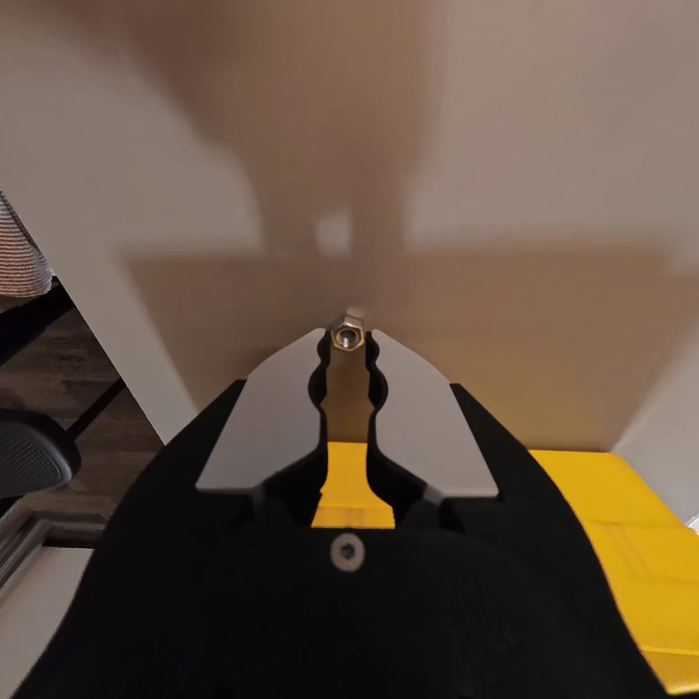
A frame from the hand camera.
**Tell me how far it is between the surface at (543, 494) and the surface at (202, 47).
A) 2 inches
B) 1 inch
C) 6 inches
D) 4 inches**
C

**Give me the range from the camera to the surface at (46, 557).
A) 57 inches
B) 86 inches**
B

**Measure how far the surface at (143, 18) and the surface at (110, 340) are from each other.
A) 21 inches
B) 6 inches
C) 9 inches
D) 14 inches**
B

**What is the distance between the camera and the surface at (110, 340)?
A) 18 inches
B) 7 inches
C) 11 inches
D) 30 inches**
B

